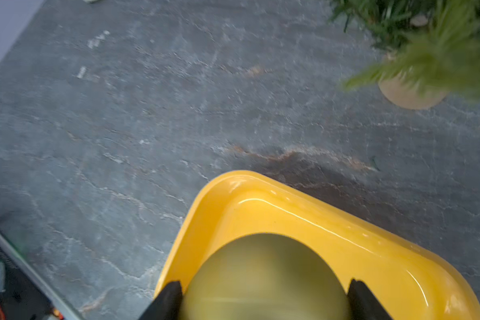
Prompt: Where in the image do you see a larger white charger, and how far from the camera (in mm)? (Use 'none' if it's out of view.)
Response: none

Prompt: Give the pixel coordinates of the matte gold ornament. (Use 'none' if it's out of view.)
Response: 266,312

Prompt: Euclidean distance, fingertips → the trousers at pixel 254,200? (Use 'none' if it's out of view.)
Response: none

